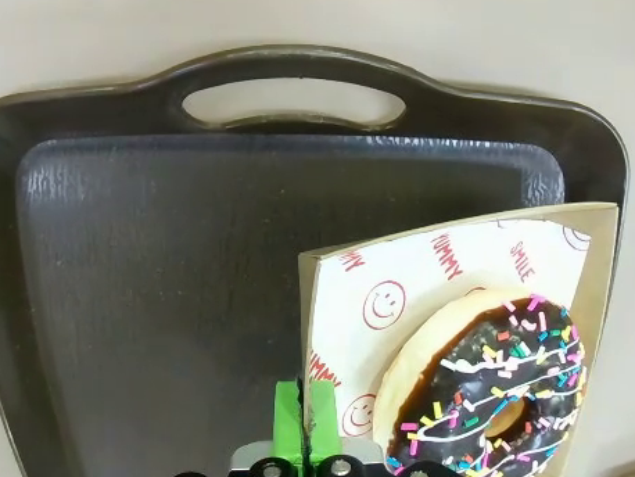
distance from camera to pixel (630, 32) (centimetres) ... 20.6
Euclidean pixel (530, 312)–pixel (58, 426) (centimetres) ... 23.4
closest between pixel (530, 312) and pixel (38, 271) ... pixel (530, 312)
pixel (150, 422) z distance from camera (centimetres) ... 23.4
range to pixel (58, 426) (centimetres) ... 23.1
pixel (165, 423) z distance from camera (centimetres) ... 23.5
